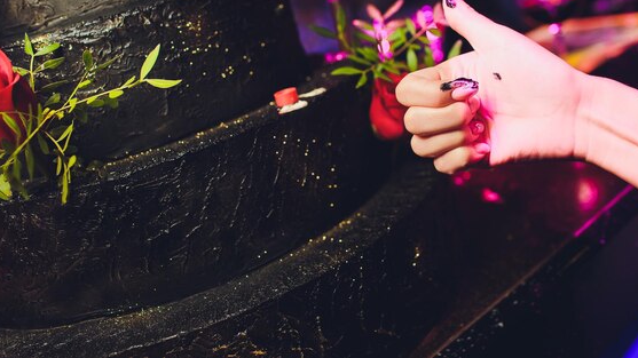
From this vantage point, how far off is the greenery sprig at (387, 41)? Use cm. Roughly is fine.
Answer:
Close to 73 centimetres.
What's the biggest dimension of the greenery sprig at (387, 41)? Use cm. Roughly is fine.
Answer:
11 centimetres or so.
